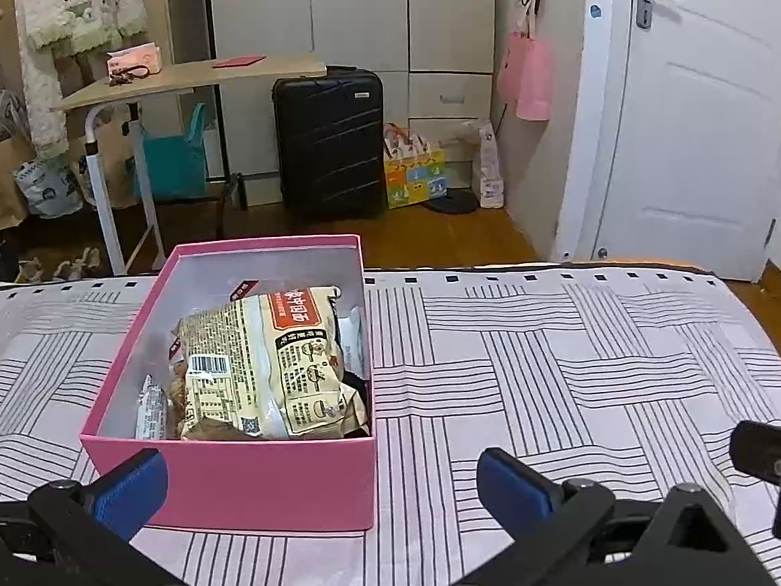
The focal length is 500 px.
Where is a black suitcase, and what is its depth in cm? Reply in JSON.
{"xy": [331, 120], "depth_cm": 153.2}
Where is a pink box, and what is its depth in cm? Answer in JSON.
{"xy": [264, 484], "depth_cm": 33.0}
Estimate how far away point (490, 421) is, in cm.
44.4
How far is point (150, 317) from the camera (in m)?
0.466
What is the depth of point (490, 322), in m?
0.565
